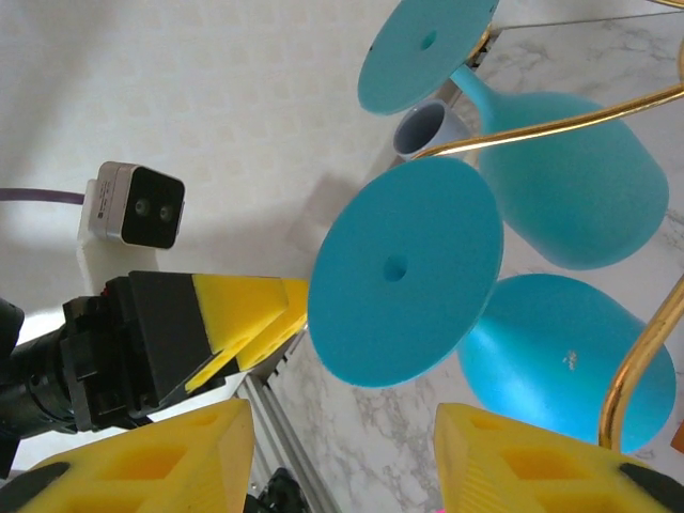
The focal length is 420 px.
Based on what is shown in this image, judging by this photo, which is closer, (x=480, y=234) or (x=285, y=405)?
(x=480, y=234)

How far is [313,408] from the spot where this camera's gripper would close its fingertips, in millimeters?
568

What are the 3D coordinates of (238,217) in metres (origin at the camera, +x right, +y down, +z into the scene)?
(-0.162, -0.067, 0.664)

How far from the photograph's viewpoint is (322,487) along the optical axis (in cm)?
55.6

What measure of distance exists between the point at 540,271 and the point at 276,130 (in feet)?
1.388

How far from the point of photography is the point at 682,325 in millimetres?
352

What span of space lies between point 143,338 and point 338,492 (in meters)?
0.442

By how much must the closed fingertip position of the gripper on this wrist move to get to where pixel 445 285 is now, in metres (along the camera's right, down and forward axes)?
(0.027, -0.029, 0.019)

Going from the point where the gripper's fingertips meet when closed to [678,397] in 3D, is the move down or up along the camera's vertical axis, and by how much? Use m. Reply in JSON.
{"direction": "down", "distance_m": 0.073}

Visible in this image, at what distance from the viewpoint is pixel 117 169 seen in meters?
0.216

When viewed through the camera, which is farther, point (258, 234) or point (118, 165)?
point (258, 234)

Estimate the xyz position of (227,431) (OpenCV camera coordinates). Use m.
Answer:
(-0.021, 0.031, 0.076)

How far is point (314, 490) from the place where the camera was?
21.37 inches

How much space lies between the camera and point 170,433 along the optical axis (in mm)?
74

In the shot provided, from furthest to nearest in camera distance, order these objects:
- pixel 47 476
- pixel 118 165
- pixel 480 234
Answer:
pixel 118 165 → pixel 480 234 → pixel 47 476

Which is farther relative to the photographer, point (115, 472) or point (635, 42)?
point (635, 42)

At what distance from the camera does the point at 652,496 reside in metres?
0.057

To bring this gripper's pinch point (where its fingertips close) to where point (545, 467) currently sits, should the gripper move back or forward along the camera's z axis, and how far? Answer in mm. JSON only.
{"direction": "back", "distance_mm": 23}

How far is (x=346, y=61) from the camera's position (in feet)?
2.156

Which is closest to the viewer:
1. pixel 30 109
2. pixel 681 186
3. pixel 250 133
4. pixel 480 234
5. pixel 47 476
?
pixel 47 476

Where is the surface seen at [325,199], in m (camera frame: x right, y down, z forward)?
(-0.028, -0.105, 0.729)

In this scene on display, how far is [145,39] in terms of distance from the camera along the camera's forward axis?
51.8 cm

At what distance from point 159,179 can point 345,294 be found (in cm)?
14.6

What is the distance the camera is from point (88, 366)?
0.599 ft

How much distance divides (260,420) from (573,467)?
2.322 feet

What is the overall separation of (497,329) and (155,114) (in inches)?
21.46
